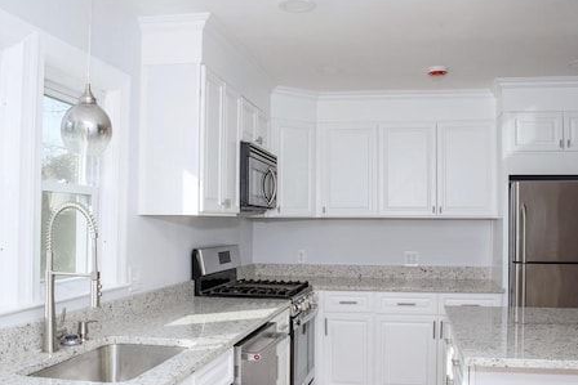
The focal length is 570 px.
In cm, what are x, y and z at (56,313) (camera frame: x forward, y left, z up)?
(217, 88, -46)

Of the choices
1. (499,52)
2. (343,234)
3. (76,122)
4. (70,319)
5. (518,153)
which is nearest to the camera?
(76,122)

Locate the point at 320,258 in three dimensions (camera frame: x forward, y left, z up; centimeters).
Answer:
(479, -27, -56)

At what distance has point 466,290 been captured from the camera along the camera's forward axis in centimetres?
395

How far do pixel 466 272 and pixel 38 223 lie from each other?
11.2ft

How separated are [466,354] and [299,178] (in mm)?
2587

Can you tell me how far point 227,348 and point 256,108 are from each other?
6.49ft

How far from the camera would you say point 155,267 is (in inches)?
120

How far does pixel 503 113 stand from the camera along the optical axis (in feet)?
13.2

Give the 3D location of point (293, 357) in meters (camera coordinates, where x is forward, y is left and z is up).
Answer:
(3.39, -0.03, -1.00)

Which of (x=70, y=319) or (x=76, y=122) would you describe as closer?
(x=76, y=122)

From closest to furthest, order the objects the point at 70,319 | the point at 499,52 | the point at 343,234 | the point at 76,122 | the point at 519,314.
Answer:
the point at 76,122 → the point at 70,319 → the point at 519,314 → the point at 499,52 → the point at 343,234

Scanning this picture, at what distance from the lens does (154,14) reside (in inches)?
112

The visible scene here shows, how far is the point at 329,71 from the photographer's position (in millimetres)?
3825

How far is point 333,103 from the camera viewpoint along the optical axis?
449 cm

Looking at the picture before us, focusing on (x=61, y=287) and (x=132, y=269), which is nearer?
(x=61, y=287)

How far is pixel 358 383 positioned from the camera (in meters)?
4.06

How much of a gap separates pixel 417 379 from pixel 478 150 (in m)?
1.76

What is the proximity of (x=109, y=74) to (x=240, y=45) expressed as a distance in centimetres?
94

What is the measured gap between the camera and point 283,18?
287cm

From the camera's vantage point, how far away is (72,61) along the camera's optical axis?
2.34m

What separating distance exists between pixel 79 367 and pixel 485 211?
3.14 m

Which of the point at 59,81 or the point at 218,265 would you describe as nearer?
the point at 59,81
